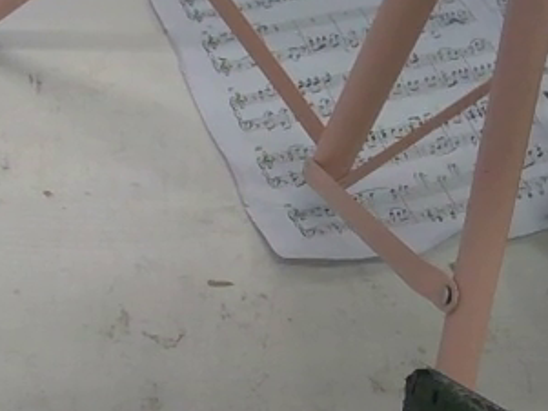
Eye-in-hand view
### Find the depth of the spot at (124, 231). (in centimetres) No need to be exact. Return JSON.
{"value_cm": 39}

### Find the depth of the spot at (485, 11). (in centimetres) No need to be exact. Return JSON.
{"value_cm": 55}

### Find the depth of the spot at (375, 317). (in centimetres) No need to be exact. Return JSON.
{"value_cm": 39}

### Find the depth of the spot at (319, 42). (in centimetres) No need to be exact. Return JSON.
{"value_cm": 49}

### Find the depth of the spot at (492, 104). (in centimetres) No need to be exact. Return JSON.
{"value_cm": 24}

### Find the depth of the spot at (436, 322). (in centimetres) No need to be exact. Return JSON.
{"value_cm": 40}

